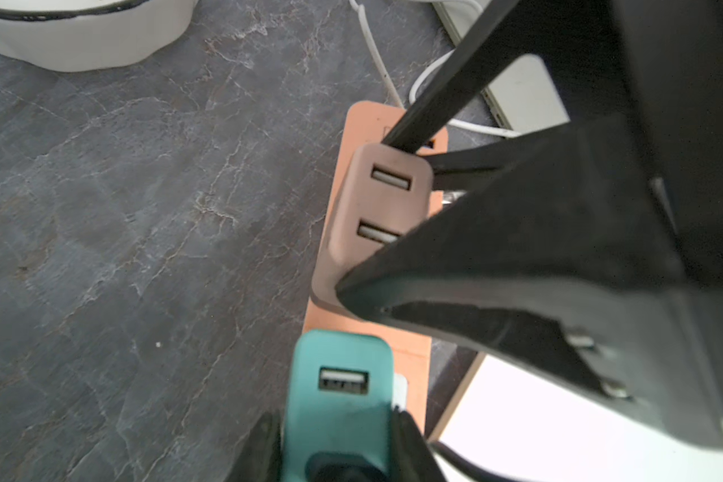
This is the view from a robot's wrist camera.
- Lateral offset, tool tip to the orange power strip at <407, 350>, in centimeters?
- From here, 2.8 cm to the right.
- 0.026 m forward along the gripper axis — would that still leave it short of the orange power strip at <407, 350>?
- yes
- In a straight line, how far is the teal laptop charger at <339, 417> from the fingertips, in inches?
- It measures 0.4 in.
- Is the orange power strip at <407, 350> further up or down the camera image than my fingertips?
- The orange power strip at <407, 350> is further up in the camera image.
